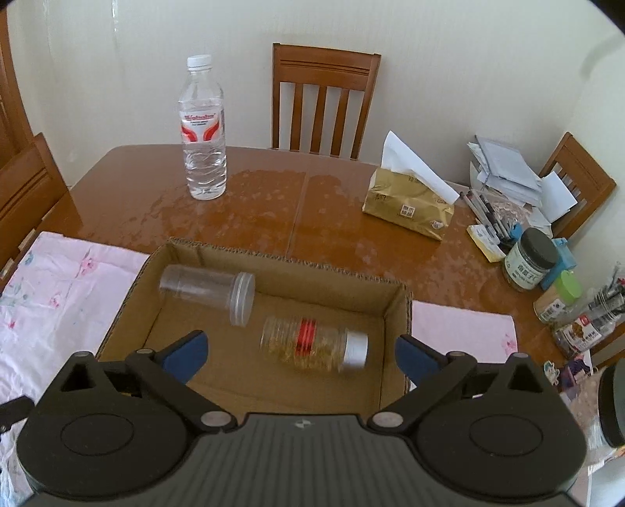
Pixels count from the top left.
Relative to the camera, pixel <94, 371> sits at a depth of 65 millimeters.
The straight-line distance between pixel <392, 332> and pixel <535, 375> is 209 millimeters.
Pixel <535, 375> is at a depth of 62 millimeters.
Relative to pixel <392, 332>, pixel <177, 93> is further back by 752 millimeters.
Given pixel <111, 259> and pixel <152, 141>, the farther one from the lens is pixel <152, 141>.
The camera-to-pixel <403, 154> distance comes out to 348 millimeters.
